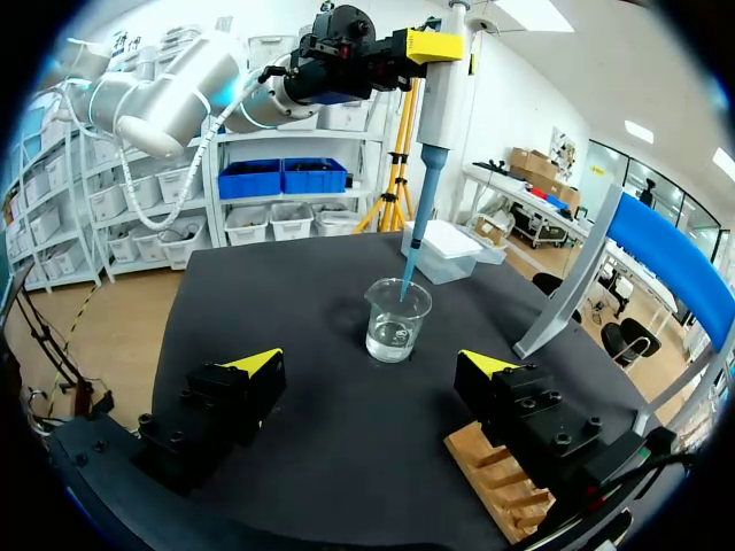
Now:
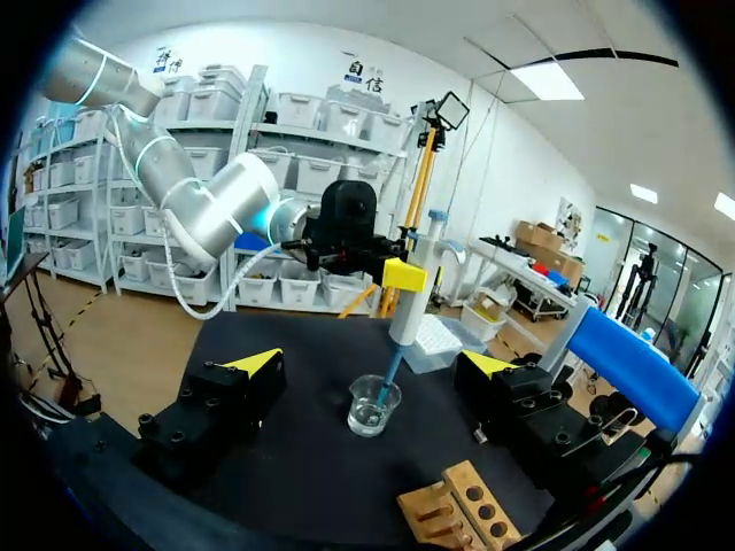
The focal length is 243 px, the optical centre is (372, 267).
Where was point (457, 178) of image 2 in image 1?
hidden
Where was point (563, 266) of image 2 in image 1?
[560, 193]
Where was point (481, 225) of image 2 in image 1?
[473, 151]
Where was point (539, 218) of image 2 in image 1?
[532, 146]
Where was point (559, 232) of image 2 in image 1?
[553, 161]
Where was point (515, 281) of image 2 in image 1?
[512, 207]
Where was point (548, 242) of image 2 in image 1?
[543, 170]
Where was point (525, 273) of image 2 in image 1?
[523, 196]
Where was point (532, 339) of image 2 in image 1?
[535, 265]
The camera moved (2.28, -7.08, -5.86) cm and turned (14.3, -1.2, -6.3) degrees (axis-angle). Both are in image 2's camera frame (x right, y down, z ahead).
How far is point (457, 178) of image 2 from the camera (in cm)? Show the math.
In image 1: hidden, so can't triangulate
Depth by eye ≈ 233.6 cm
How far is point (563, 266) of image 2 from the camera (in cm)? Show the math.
In image 1: (560, 193)
Lens distortion: too large to triangulate
Depth by eye ≈ 231.4 cm
